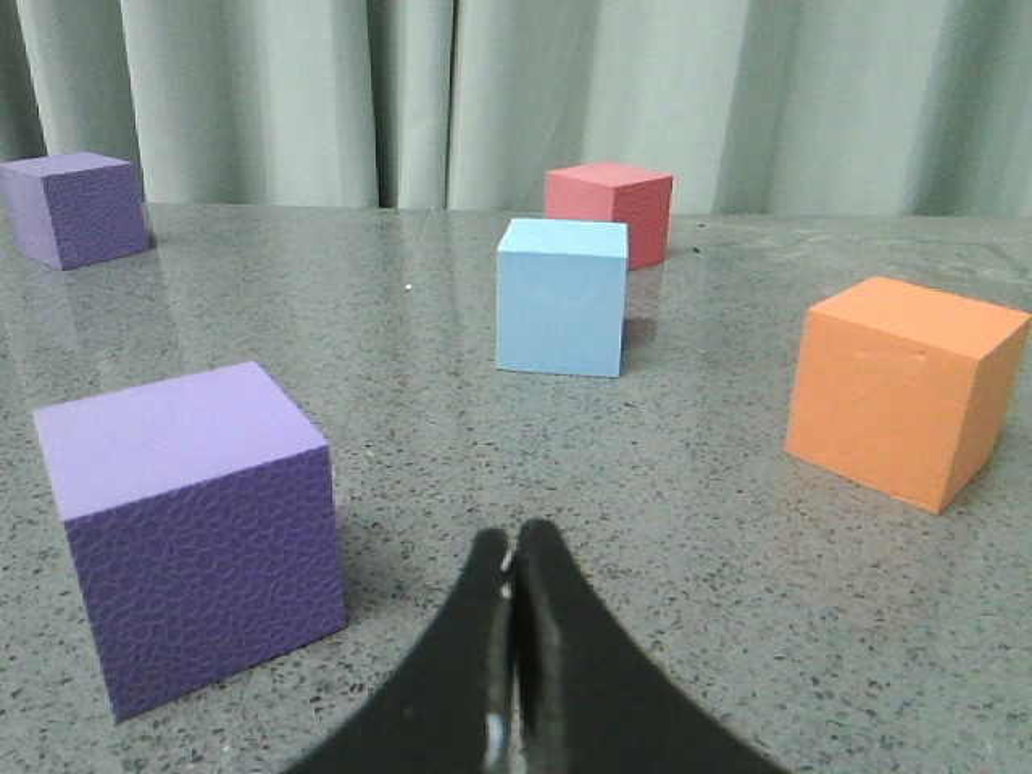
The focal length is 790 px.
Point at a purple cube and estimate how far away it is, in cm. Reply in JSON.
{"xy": [187, 526], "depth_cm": 18.8}
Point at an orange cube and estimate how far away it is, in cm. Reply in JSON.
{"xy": [907, 389], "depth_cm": 27.7}
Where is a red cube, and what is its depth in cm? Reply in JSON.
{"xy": [608, 208], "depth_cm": 50.4}
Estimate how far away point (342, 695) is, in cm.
20.5
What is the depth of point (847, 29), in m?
0.648
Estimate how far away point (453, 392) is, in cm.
36.4
